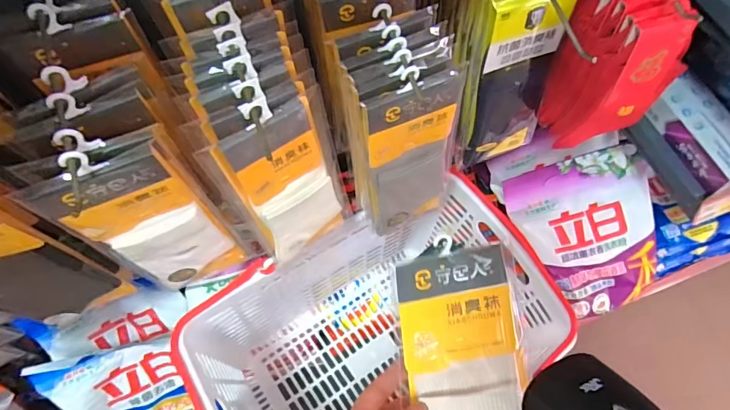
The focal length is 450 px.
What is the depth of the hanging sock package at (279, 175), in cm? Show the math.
Edges: (259, 121), (328, 229)
Real size ≈ 12.3 cm
Size in the image = sqrt((328 - 259)^2 + (229 - 121)^2) = 128 px
Depth = focal length * real size / size in the image = 450 * 12.3 / 128 = 43.2 cm
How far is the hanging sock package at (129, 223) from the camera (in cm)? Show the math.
Edges: (16, 196), (244, 259)
Real size ≈ 22.3 cm
Size in the image = sqrt((244 - 16)^2 + (259 - 196)^2) = 237 px
Depth = focal length * real size / size in the image = 450 * 22.3 / 237 = 42.3 cm
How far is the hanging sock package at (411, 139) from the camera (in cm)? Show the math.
Edges: (453, 66), (379, 233)
Real size ≈ 19.1 cm
Size in the image = sqrt((453 - 379)^2 + (233 - 66)^2) = 183 px
Depth = focal length * real size / size in the image = 450 * 19.1 / 183 = 47.0 cm
